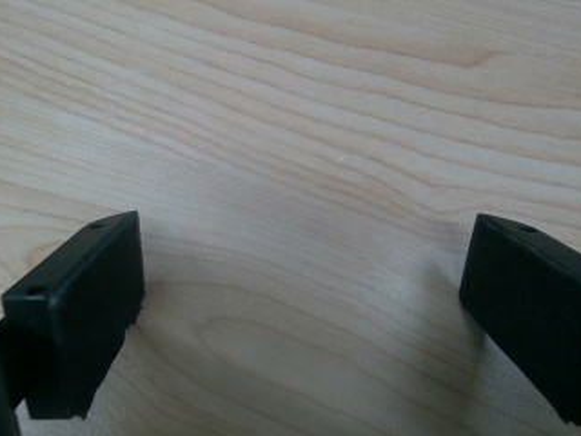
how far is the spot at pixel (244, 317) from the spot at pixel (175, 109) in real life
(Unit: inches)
2.8 inches
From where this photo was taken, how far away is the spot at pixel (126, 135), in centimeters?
12.1 centimeters
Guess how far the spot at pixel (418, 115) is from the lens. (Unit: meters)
0.131 meters
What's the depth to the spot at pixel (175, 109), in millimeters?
127 millimeters
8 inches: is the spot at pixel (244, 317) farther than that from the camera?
no
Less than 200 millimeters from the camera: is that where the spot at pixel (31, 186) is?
yes
